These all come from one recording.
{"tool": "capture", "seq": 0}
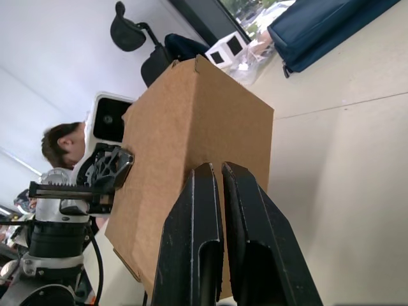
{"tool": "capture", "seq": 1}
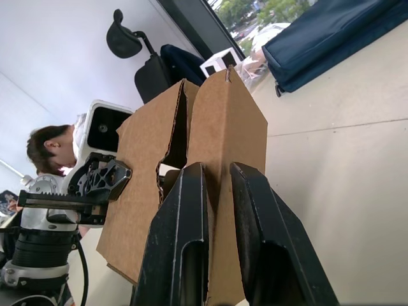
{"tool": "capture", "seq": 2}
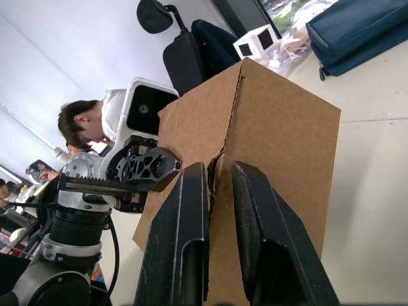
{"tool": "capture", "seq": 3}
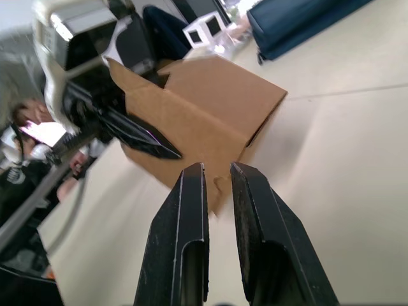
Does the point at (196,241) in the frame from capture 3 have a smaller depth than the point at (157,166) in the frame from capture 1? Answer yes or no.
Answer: yes
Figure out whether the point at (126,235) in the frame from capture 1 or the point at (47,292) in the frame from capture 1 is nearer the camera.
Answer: the point at (126,235) in the frame from capture 1
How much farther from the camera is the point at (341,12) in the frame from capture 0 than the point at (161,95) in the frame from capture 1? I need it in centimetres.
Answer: 20.7 cm
